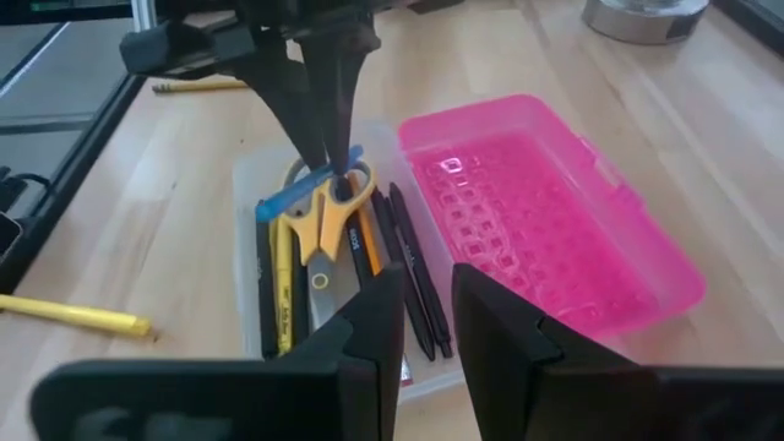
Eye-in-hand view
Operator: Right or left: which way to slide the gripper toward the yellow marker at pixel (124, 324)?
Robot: left
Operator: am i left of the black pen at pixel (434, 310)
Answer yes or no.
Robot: yes
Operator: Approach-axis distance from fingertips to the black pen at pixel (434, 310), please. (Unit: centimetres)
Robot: 11.7 centimetres
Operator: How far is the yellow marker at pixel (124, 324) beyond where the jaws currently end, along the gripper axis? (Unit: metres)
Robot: 0.117 metres
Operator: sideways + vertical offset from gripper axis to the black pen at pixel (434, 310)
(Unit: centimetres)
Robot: 1.6 centimetres right; 8.5 centimetres down
